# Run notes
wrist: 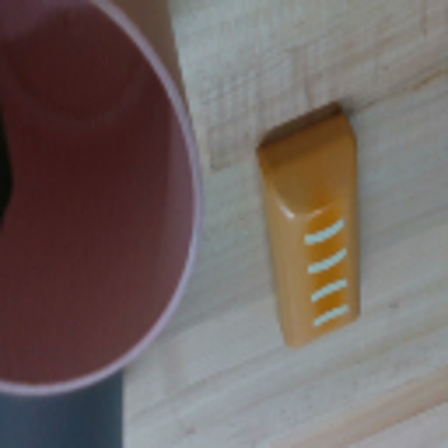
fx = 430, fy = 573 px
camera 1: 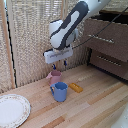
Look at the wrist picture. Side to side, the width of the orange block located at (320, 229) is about 43 mm.
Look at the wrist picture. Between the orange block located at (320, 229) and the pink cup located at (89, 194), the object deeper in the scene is the orange block.
